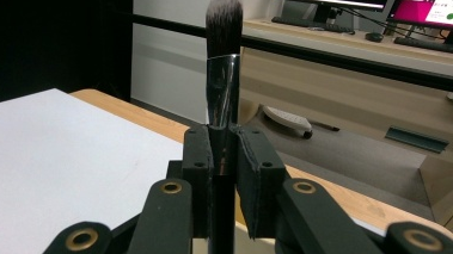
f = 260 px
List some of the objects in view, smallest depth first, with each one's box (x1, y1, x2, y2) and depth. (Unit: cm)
1. black computer mouse: [365, 32, 384, 43]; 113.2 cm
2. black keyboard: [393, 37, 453, 54]; 118.6 cm
3. black keyboard: [271, 17, 355, 35]; 147.2 cm

